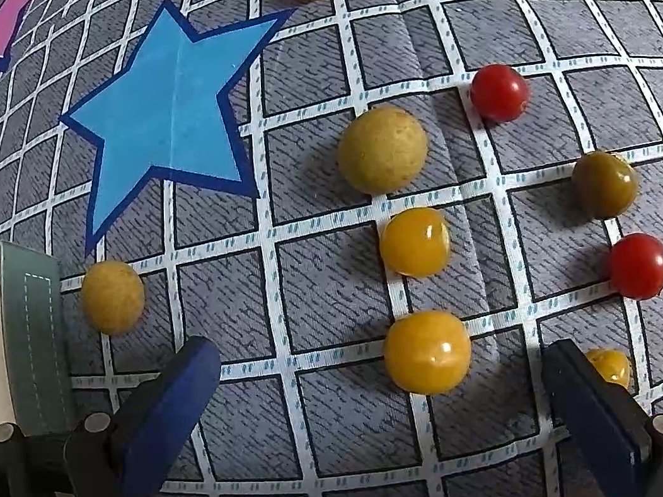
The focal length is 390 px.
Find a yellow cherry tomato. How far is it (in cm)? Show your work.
Position in the image: (425, 350)
Edge pixels: (384, 352), (471, 352)
Size in the image = 471 - 384 = 87 px
True size ≈ 2.3 cm
Depth = focal length × true size / size in the image = 390 × 2.3 / 87 = 10.3 cm
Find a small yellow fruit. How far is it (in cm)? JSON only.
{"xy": [110, 288], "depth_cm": 10.6}
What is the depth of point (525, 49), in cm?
13.5
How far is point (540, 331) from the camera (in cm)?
11.1
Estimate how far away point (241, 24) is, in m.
0.150
